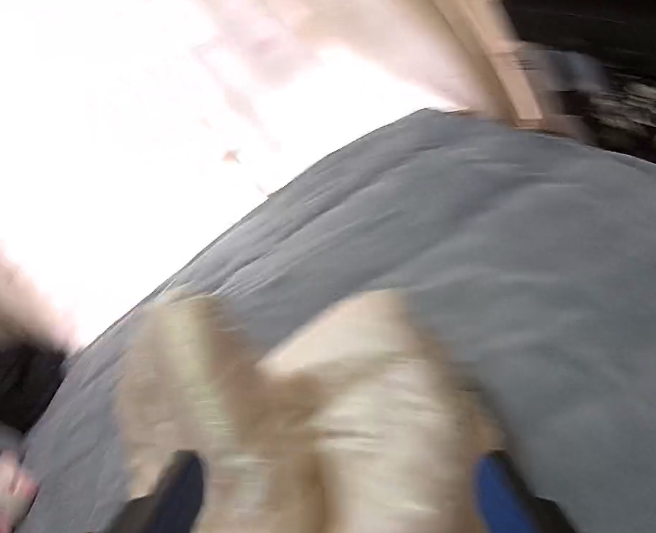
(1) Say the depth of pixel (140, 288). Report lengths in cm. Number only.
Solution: 150.2
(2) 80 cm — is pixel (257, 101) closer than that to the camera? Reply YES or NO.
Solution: NO
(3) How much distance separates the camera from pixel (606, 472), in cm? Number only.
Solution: 24.6
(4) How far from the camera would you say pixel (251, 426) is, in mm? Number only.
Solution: 218
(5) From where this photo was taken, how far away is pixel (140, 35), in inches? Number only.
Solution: 45.1
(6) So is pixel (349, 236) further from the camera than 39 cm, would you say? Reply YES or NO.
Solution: YES
